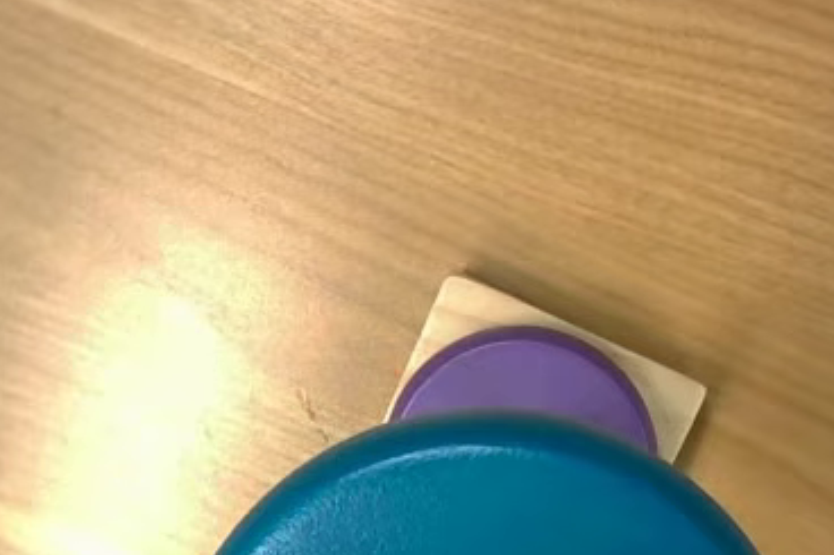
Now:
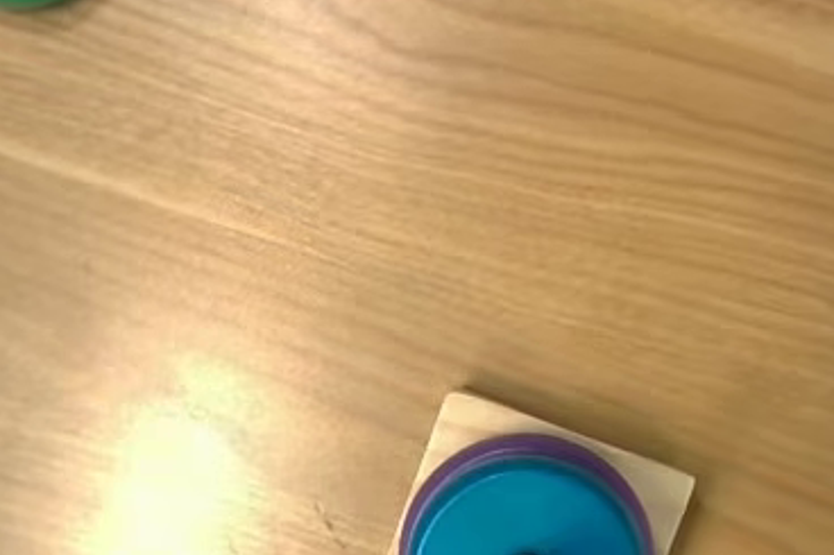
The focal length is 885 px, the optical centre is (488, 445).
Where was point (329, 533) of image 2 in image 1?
[311, 422]
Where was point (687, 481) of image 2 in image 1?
[698, 391]
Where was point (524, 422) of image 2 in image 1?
[527, 314]
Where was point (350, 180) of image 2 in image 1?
[354, 32]
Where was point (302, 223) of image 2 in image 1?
[298, 78]
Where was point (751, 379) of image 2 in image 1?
[776, 288]
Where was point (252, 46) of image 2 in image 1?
out of view
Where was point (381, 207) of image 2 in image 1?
[387, 66]
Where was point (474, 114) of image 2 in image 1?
out of view
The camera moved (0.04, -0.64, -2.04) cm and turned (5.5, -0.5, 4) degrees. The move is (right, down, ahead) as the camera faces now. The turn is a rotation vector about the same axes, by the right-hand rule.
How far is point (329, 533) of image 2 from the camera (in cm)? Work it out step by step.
In image 1: (311, 422)
Lens distortion: small
Corrected for the turn = (311, 422) rotated by (-5.5, 0.5, -4) degrees = (320, 519)
Parallax in y = 519 − 533 = -14 px
Pixels from centre = 519 − 445 = 74 px
Depth = (focal length × move down − pixels from centre × move ahead) ÷ parallax = (885 × (-0.64) − 74 × (-2.04)) ÷ (-14) = (-566.4 − (-150.96)) ÷ (-14) = -415.44 ÷ (-14) = 29.7 cm
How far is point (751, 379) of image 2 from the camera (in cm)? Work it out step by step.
In image 1: (776, 288)
Lens distortion: small
Corrected for the turn = (776, 288) rotated by (-5.5, 0.5, -4) degrees = (772, 354)
Parallax in y = 354 − 379 = -25 px
Pixels from centre = 354 − 445 = -91 px
Depth = (focal length × move down − pixels from centre × move ahead) ÷ parallax = (885 × (-0.64) − (-91) × (-2.04)) ÷ (-25) = (-566.4 − 185.64) ÷ (-25) = -752.04 ÷ (-25) = 30.1 cm
